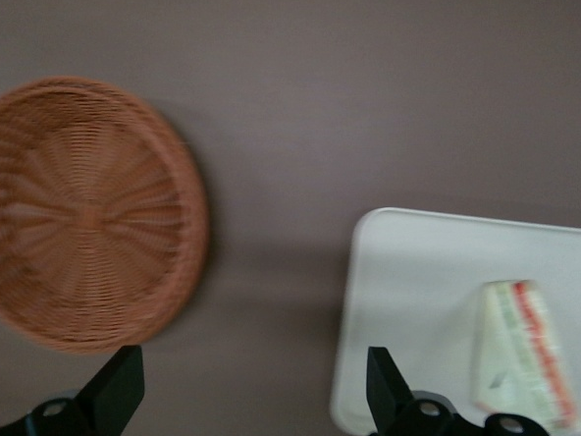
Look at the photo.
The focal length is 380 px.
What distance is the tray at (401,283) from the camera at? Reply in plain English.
The z-distance from the camera to the tray at (401,283) is 421 mm.
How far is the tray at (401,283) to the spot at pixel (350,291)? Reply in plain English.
The estimated distance from the spot at pixel (350,291) to the tray at (401,283) is 57 mm.
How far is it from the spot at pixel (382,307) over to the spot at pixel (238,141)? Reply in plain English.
A string stretched from the spot at pixel (382,307) to the spot at pixel (238,141) would measure 245 mm.
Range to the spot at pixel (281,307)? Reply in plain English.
From the look of it, the spot at pixel (281,307) is 438 mm from the camera.
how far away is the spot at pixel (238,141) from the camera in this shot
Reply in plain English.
The range from the camera to the spot at pixel (238,141) is 425 mm.
